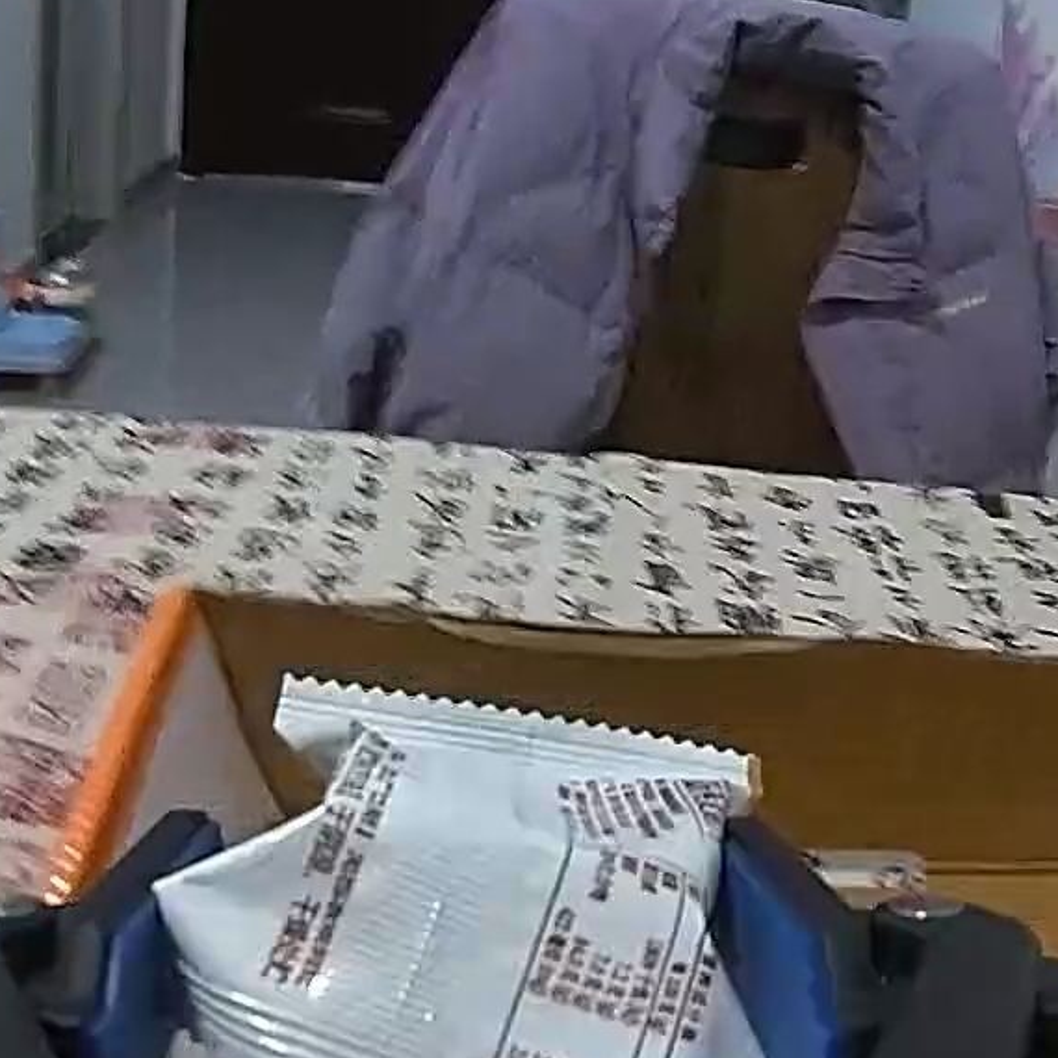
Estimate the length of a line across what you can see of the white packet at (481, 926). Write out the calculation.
Real size ≈ 5.2 cm
Opposite edges: (163, 879), (716, 962)
Size in pixels = √((716 - 163)² + (962 - 879)²) = 559 px
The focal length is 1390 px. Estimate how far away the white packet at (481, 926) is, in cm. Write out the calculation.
Distance from the camera = focal length × real size / size in pixels = 1390 × 5.2 / 559 = 12.9 cm
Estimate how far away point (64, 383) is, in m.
2.696
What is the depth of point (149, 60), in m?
4.199
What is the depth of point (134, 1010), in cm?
10.7
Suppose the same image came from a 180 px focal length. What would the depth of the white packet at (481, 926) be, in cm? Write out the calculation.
Distance from the camera = focal length × real size / size in pixels = 180 × 5.2 / 559 = 1.7 cm
